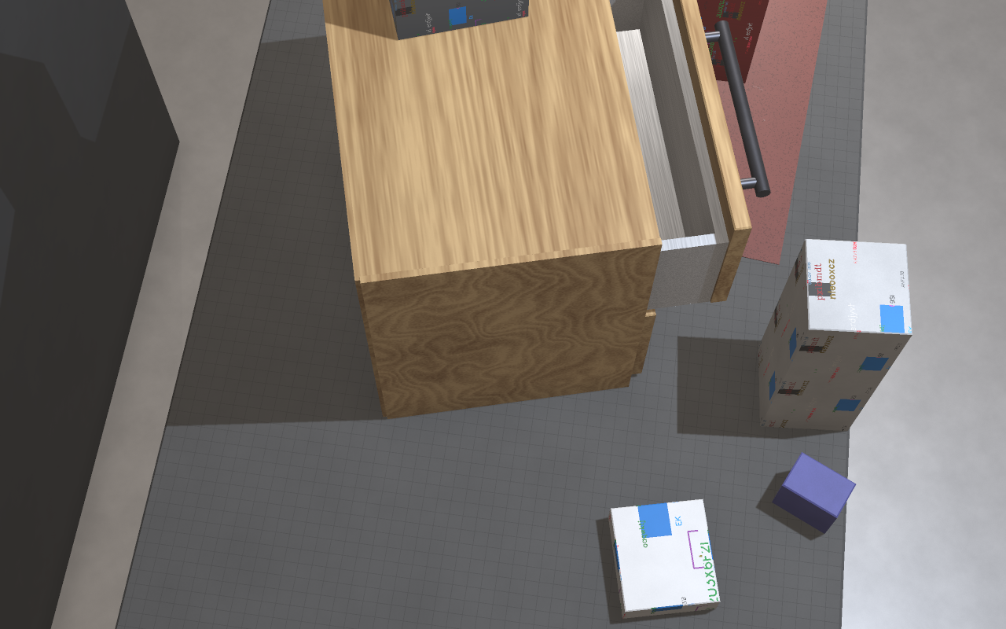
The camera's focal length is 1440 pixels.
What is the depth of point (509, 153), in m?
0.980
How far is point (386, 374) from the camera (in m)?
1.089
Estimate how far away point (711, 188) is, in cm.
100.3
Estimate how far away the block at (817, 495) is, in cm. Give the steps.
Real span ≈ 4.7 cm
Edges: (787, 477), (841, 509)
Apparent span = √((841 - 787)² + (509 - 477)²) = 63 px
Depth = focal length × real span / apparent span = 1440 × 4.7 / 63 = 107.4 cm
